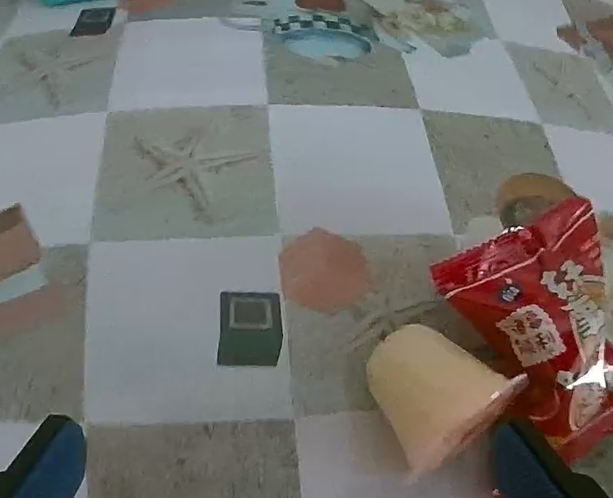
the surface at (72, 487) vs the surface at (348, 182) nearer camera: surface at (72, 487)
the surface at (489, 205) range from camera (centimeters): 19.5
the surface at (536, 45) distance from viewpoint (centimeters): 25.2
